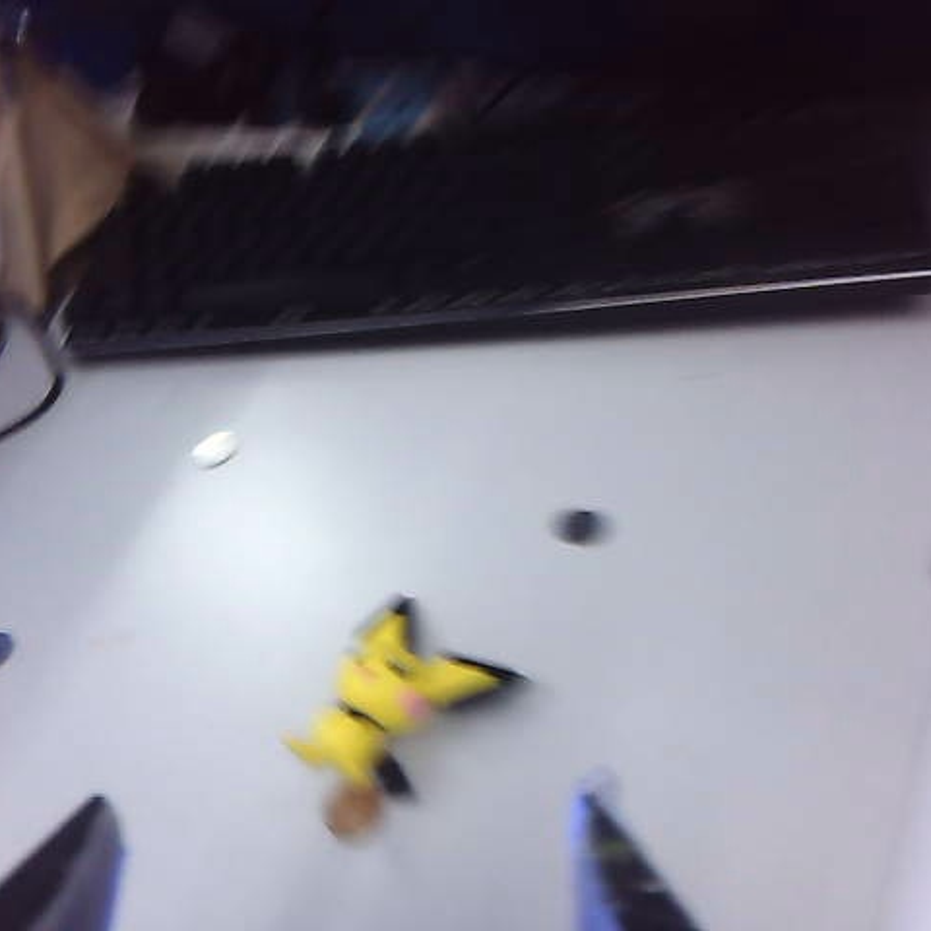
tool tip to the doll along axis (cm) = 15
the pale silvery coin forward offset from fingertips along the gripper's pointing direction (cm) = 30
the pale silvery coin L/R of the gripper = left
